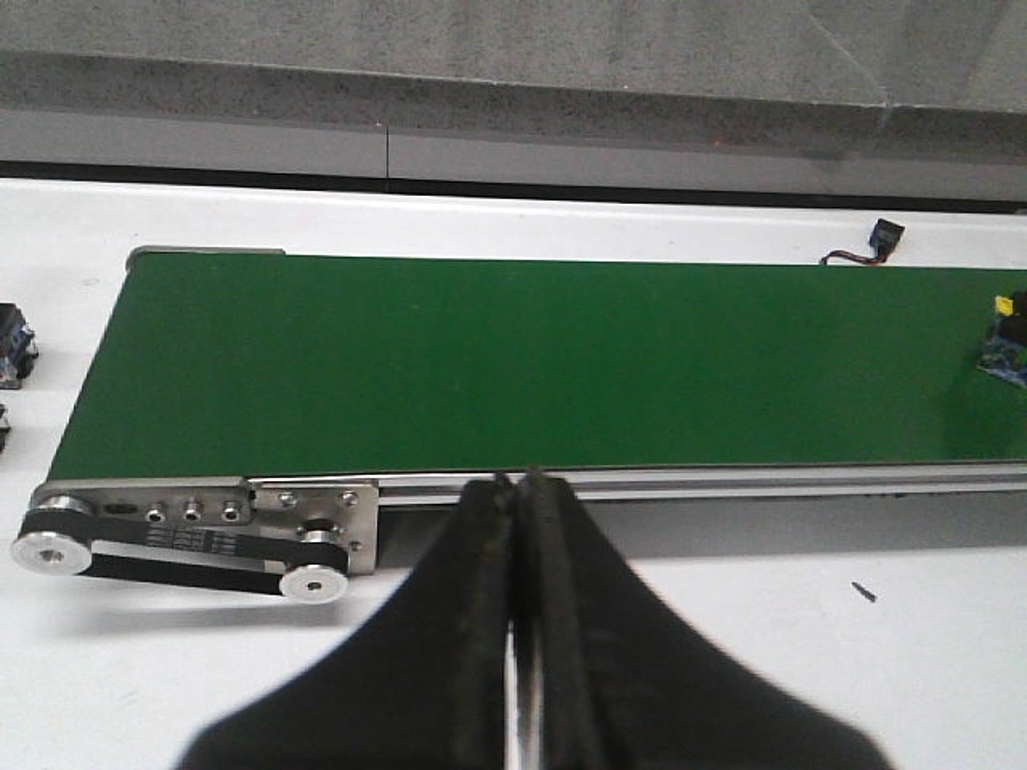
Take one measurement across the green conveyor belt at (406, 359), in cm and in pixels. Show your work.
Actual size: about 44.6 cm
Opposite edges: (91, 366), (977, 348)
Apparent size = sqrt((977 - 91)^2 + (366 - 348)^2) = 886 px
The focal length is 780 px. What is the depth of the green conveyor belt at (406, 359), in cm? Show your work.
Depth = focal length * actual size / apparent size = 780 * 44.6 / 886 = 39.3 cm
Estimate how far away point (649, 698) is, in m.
0.062
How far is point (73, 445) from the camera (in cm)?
32.3
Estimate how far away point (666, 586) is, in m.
0.385
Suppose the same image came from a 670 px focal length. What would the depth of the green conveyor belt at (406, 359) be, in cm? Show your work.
Depth = focal length * actual size / apparent size = 670 * 44.6 / 886 = 33.7 cm
